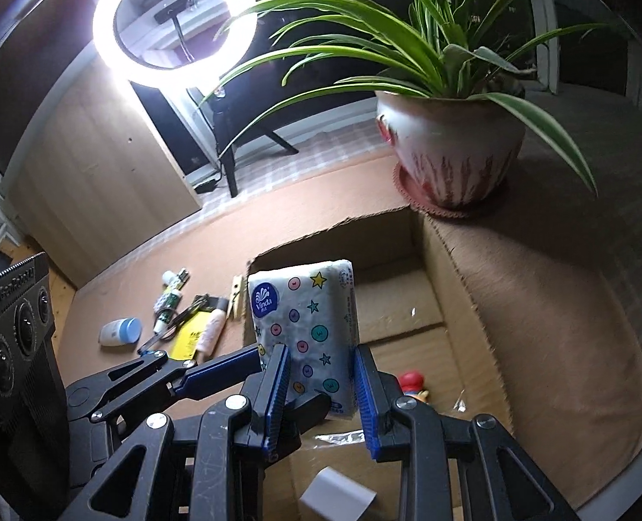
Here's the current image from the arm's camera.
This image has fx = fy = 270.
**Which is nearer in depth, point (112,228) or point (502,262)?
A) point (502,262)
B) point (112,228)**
A) point (502,262)

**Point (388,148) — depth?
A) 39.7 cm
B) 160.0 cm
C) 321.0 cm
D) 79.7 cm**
A) 39.7 cm

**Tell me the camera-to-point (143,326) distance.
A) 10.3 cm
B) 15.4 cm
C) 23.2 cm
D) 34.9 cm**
D) 34.9 cm

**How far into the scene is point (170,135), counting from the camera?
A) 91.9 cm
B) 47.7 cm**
B) 47.7 cm

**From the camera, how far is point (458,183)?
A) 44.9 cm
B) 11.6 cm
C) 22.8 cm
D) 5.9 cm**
C) 22.8 cm

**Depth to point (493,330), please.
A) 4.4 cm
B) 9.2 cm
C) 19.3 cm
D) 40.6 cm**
C) 19.3 cm

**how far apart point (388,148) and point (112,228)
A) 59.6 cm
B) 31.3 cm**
A) 59.6 cm

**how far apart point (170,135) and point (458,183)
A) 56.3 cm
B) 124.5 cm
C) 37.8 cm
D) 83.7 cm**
A) 56.3 cm

